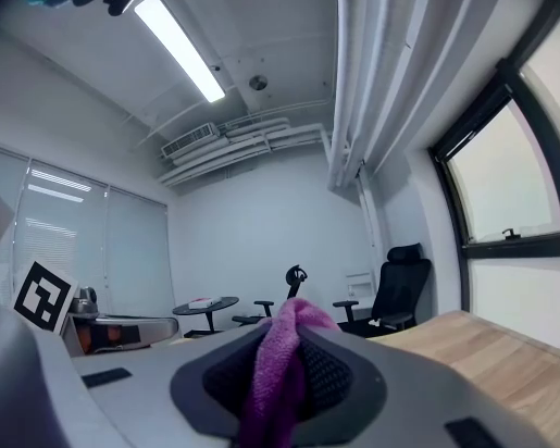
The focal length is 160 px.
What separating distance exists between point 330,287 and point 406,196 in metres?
1.389

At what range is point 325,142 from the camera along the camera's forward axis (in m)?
1.944

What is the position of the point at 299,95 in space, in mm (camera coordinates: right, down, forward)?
(272, -1873, 2092)

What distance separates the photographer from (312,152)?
2.444 meters

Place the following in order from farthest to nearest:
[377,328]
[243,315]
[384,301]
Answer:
[243,315]
[384,301]
[377,328]

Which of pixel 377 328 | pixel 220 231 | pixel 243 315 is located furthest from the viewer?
pixel 220 231

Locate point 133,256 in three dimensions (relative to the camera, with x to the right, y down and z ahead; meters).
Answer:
(-2.019, 0.382, 1.789)

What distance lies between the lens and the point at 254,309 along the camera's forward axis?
2083 mm

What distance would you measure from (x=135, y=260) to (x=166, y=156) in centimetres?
157.0

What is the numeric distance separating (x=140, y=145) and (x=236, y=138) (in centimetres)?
162.4

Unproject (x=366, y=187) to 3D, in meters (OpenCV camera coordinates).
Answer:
(0.962, -0.423, 1.705)

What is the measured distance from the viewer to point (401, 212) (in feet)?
4.448

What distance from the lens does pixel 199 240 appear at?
247.8cm

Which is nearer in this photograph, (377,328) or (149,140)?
(377,328)

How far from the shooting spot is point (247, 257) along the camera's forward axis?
2270mm

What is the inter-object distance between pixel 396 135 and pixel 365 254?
56.17 inches

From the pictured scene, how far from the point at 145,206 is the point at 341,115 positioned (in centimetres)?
275.9

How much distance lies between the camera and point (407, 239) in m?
1.314

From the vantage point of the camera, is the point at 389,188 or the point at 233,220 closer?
the point at 389,188

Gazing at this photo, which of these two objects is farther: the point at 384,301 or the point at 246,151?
the point at 246,151

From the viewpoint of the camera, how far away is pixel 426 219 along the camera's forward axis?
0.994 meters

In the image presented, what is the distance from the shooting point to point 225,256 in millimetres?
2333

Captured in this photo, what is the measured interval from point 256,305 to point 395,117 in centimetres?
257.4
